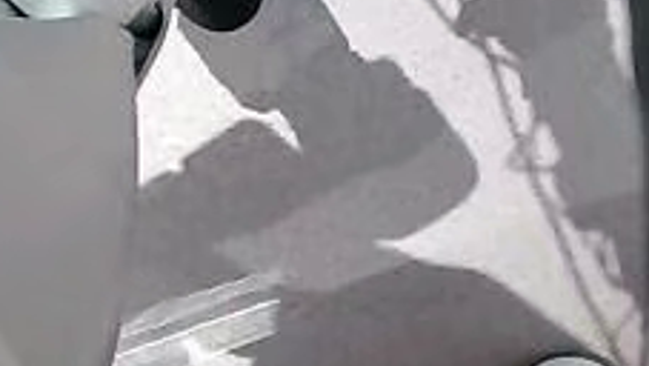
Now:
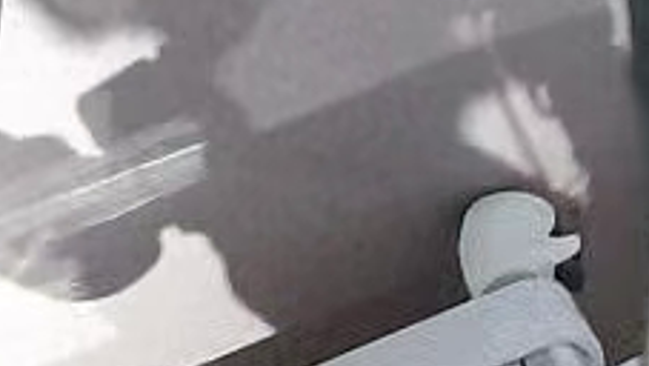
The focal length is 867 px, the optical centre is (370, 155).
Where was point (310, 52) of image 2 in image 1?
[379, 219]
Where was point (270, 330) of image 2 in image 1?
out of view
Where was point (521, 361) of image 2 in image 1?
out of view
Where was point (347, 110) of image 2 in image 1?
[413, 274]
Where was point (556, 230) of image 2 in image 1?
out of view
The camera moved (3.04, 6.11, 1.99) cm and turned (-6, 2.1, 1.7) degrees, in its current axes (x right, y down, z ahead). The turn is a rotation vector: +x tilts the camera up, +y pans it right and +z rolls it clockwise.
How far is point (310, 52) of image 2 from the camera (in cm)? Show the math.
Same point in image 1: (379, 219)
Lens distortion: small
Without the rotation = (379, 219) rotated by (6, -2.1, -1.7) degrees = (348, 128)
Parallax in y = 128 - 52 = 76 px
Pixels from centre = 128 - 155 = -27 px
Depth = (focal length * move down - pixels from centre * move ahead) / parallax = (867 * 6.11 - (-27) * 1.99) / 76 = (5297.37 - (-53.73)) / 76 = 5351.1 / 76 = 70.4 cm
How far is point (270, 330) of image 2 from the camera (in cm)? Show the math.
Same point in image 1: out of view, so can't triangulate
Estimated depth: about 80.5 cm
